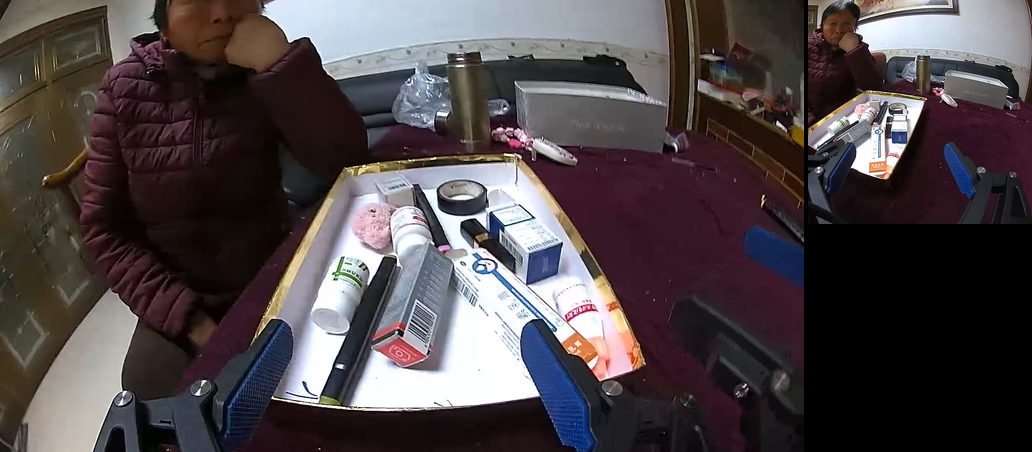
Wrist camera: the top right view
[INFO] point (816, 21) distance from lens: 169.5 centimeters
[INFO] more distant: the grey box at (975, 91) or the long toothpaste box at (877, 146): the grey box
[INFO] camera range to the brass flask at (923, 75): 52.6 centimeters
[INFO] which farther point (851, 66) or point (925, 56): point (925, 56)
[INFO] measured depth of point (839, 143): 13.4 centimeters
[INFO] estimated depth of point (987, 185): 5.9 centimeters
[INFO] the small remote at (949, 100) range from camera: 46.3 centimeters
